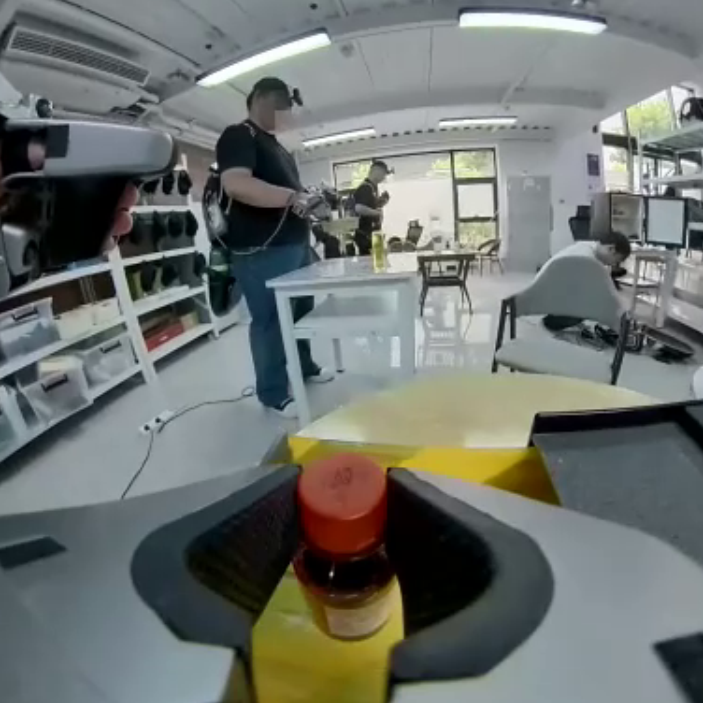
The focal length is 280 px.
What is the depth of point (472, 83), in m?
2.861
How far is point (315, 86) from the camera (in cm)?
294.8
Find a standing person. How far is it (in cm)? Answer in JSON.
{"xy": [258, 215], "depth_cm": 117.0}
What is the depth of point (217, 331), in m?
3.158
